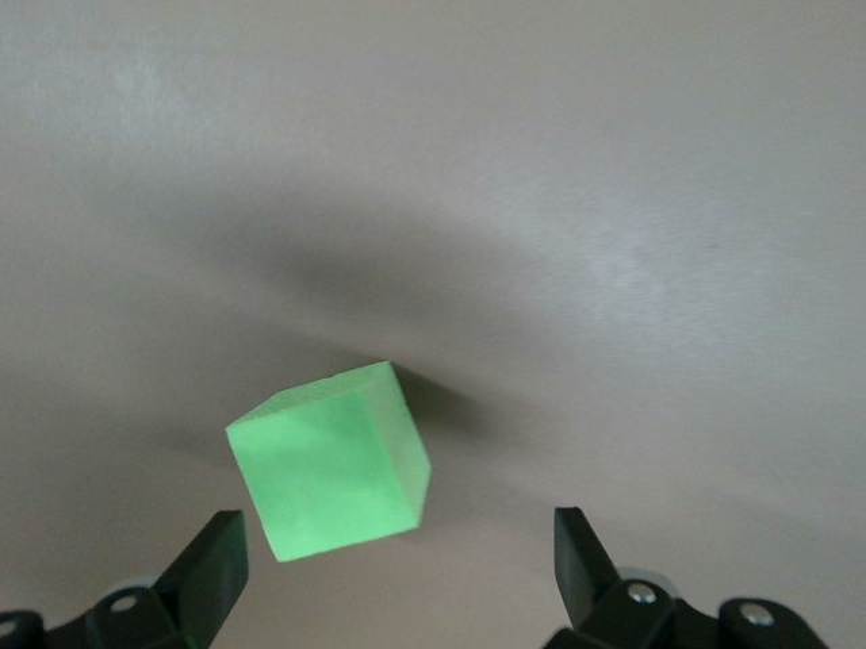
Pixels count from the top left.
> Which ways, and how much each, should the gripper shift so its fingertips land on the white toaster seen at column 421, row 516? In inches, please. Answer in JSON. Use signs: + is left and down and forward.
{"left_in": null, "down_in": null, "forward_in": null}
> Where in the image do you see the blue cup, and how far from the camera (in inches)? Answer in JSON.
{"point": null, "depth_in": null}
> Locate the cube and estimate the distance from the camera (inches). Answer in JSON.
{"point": [330, 461], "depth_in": 7.7}
